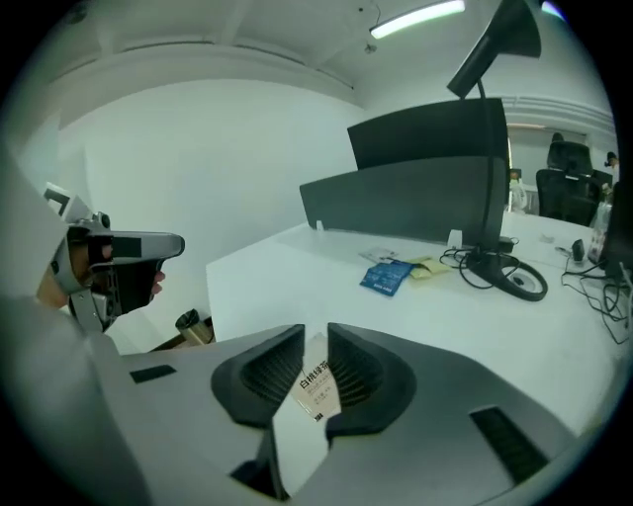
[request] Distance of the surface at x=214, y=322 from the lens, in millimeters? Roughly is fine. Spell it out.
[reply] three hundred one millimetres
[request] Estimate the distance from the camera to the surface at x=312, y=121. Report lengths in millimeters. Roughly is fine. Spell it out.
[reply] one thousand seven hundred fifty-six millimetres
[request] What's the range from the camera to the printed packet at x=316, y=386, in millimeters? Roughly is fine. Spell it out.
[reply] one hundred fifty-three millimetres
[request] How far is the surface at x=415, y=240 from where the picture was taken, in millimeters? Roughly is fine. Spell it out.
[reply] four hundred thirty-four millimetres
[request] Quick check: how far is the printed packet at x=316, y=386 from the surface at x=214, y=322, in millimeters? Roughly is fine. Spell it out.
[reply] two hundred eighty-eight millimetres
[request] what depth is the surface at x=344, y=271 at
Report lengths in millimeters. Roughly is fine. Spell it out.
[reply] three hundred eighty-seven millimetres
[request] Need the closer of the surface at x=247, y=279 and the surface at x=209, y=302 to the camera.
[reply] the surface at x=247, y=279
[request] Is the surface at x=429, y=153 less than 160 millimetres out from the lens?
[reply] nope
